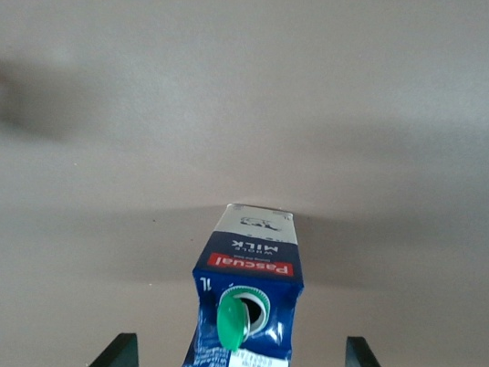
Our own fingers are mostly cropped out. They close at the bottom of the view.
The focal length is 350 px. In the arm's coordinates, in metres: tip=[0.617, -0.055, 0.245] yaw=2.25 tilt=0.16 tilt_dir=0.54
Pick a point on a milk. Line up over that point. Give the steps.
Milk: at (243, 299)
Going straight down, the gripper lands at: (249, 301)
Offset right in the picture ~ -0.004 m
Offset up in the picture ~ 0.000 m
Picture right, in the arm's axes = (cos(yaw), sin(yaw)) = (cos(2.25), sin(2.25)) = (-0.628, 0.778)
Picture up, in the arm's axes = (-sin(yaw), cos(yaw)) = (-0.778, -0.628)
Move = offset right * picture right + offset up * picture up = -0.004 * (-0.628, 0.778) + 0.000 * (-0.778, -0.628) = (0.003, -0.003) m
Goal = tip + move = (0.617, -0.055) + (0.003, -0.003) = (0.620, -0.058) m
Length of the move = sqrt(0.003**2 + (-0.003)**2) = 0.004 m
Lined up to begin with (within 0.02 m)? 0.004 < 0.02, so yes
